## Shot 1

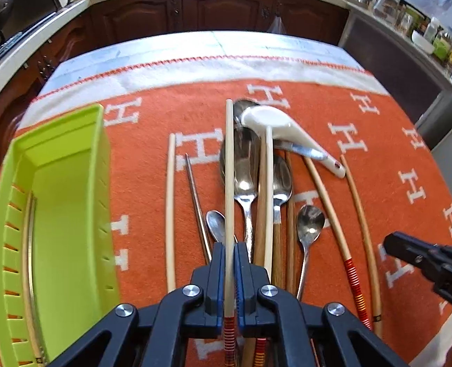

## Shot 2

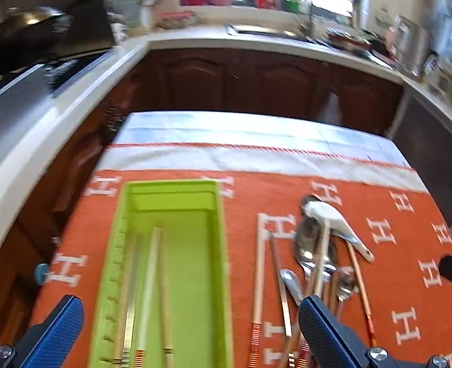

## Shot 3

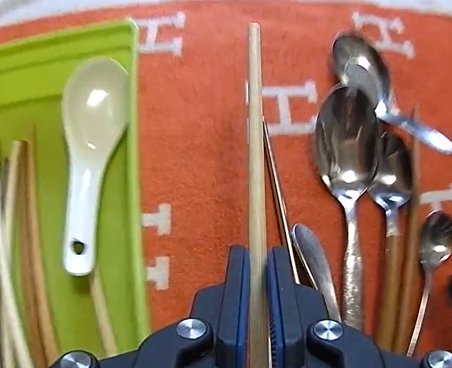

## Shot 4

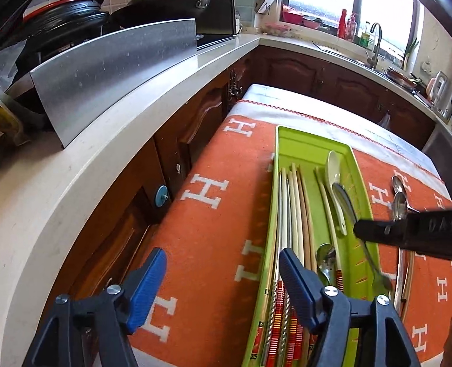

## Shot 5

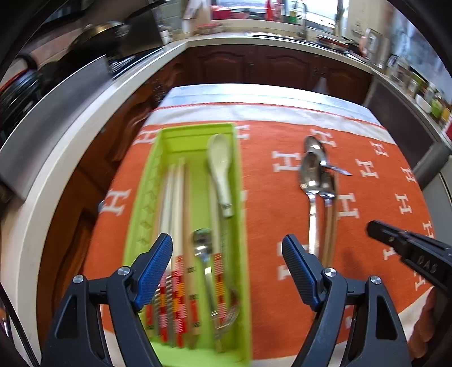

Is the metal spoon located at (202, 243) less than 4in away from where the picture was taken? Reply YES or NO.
NO.
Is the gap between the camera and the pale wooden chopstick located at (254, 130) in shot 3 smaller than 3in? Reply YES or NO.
NO.
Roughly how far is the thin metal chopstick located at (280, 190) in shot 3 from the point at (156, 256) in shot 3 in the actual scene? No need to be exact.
Looks like 3in.
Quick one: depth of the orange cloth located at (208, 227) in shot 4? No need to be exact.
Looks like 8in.
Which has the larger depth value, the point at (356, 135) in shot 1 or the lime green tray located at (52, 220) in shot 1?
The point at (356, 135) in shot 1 lies farther out.
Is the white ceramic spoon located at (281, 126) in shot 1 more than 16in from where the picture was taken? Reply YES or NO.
NO.
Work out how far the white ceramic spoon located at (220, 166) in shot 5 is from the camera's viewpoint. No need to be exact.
Roughly 9in from the viewpoint.
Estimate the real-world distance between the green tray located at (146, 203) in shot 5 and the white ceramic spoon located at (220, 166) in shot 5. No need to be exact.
Somewhere around 4in.
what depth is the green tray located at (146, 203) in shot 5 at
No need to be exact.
8in from the camera.
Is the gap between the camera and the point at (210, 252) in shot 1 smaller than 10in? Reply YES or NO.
YES.
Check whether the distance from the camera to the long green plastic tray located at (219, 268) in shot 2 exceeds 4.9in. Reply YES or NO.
YES.
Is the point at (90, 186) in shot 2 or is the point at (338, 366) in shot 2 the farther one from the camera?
The point at (90, 186) in shot 2 is the farther one.
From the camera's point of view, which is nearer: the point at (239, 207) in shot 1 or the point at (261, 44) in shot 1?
The point at (239, 207) in shot 1 is closer to the camera.
